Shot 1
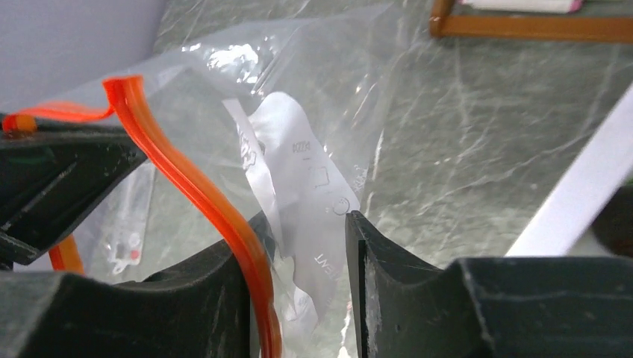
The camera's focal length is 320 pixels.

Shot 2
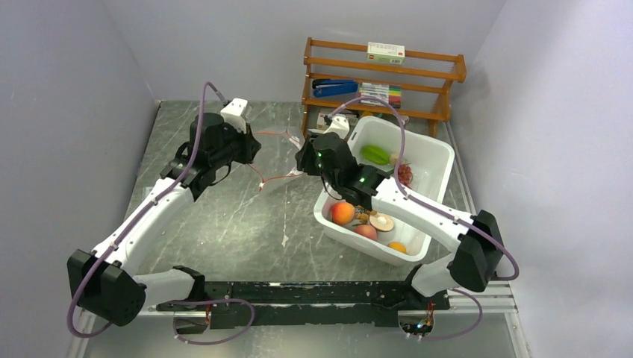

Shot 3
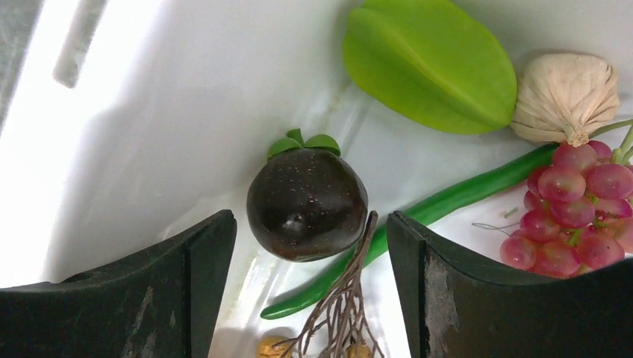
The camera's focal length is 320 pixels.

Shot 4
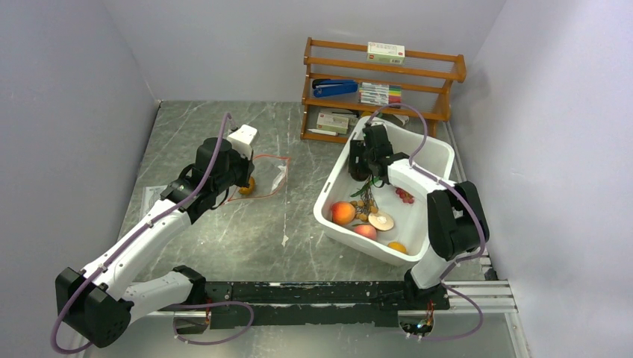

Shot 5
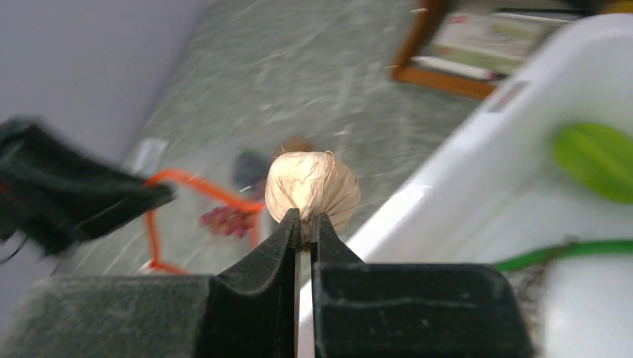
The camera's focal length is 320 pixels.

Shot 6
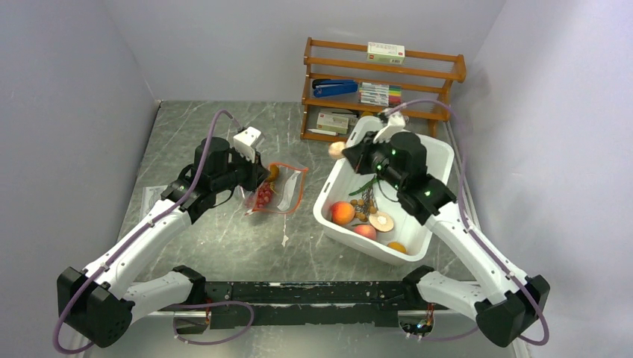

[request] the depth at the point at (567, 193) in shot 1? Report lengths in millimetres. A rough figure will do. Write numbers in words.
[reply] One hundred seventy-seven millimetres
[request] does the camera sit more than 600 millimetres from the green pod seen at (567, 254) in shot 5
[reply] No
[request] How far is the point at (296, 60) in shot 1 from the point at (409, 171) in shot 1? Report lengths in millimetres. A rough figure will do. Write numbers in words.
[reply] Two hundred thirty-one millimetres
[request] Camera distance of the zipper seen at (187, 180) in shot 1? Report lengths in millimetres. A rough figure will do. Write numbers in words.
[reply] Ninety-six millimetres
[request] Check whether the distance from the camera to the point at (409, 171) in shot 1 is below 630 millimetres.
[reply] Yes
